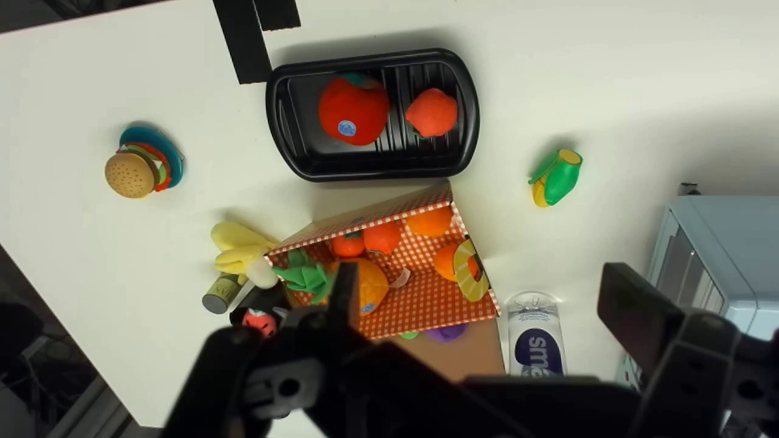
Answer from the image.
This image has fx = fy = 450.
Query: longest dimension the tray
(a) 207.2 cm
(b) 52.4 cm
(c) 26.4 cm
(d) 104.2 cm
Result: c
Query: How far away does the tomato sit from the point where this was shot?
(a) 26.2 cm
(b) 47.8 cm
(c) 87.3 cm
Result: b
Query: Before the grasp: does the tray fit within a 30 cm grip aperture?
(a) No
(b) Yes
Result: b
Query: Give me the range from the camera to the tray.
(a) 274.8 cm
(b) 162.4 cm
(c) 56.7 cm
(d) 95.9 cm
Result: c
